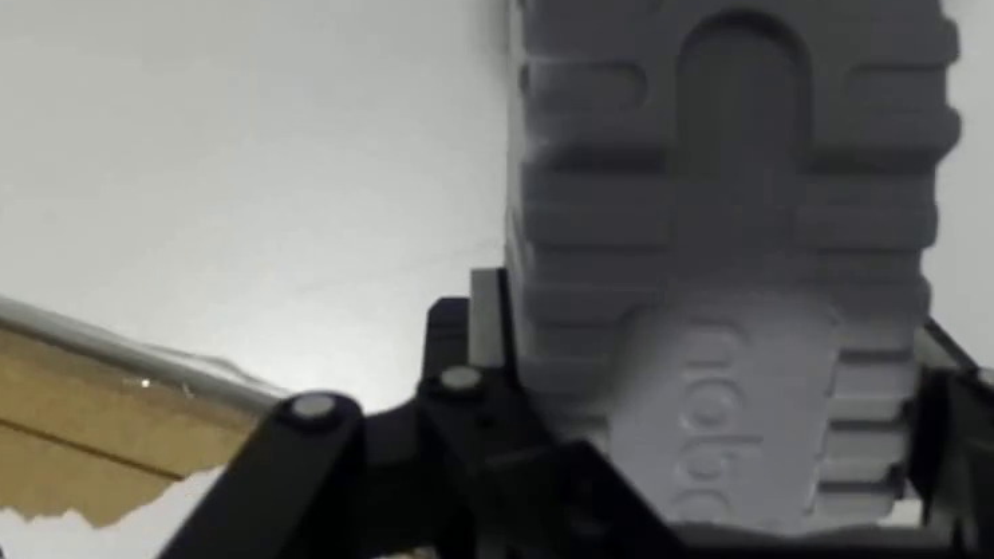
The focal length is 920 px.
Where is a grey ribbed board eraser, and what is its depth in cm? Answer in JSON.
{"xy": [736, 39], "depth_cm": 12.2}
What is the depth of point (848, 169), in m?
0.124
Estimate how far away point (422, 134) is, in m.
0.191
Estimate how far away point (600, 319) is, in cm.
12.6
